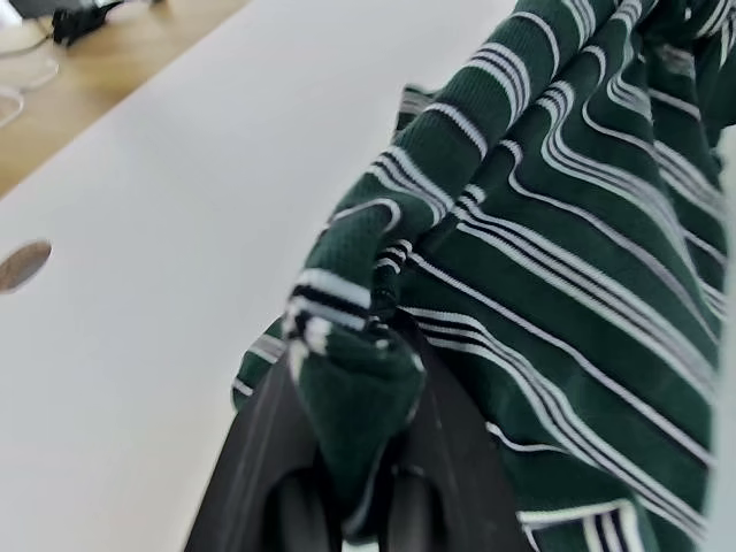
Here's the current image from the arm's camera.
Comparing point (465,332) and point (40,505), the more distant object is point (40,505).
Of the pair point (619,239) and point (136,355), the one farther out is point (136,355).
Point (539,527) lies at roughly 7.3 centimeters from the camera.
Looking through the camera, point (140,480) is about 14.7 centimeters away.
